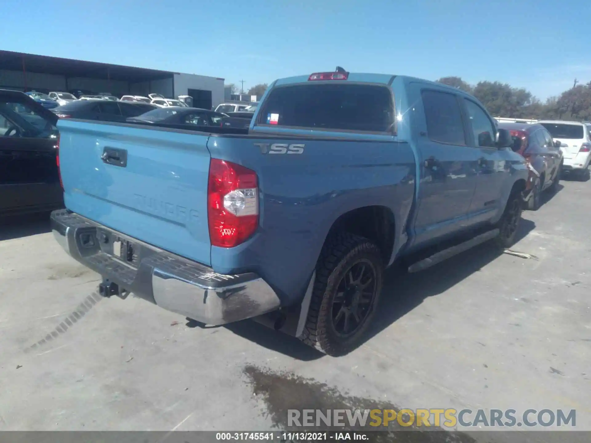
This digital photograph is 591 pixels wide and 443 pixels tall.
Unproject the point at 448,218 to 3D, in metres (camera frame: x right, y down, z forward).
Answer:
(1.47, -0.03, 4.29)

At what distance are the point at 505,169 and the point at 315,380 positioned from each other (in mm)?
3696

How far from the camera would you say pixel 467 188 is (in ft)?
14.5

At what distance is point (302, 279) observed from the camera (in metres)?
2.75

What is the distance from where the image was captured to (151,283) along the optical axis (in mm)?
2529

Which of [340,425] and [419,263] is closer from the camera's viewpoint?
[340,425]

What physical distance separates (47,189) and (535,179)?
783cm

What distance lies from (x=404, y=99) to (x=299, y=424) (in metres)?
2.59

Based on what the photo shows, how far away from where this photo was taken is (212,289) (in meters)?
2.30

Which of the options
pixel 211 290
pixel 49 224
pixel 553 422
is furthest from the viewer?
pixel 49 224

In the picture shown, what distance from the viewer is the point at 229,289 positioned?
91.7 inches

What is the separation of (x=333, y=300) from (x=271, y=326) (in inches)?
18.7

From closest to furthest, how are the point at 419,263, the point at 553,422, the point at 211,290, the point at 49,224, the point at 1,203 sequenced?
the point at 211,290 → the point at 553,422 → the point at 419,263 → the point at 1,203 → the point at 49,224

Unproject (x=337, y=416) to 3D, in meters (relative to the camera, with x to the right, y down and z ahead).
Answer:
(0.25, 1.17, 2.69)

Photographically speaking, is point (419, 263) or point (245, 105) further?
point (245, 105)

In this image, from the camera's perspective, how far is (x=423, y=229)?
391cm

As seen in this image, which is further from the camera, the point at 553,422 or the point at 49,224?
the point at 49,224

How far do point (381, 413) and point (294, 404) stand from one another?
53cm

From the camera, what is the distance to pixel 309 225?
267 centimetres

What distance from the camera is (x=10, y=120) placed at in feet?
17.7

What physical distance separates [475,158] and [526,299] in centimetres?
153

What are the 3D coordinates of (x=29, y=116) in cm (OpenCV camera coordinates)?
(-331, -131, 557)

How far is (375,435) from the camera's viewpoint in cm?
254
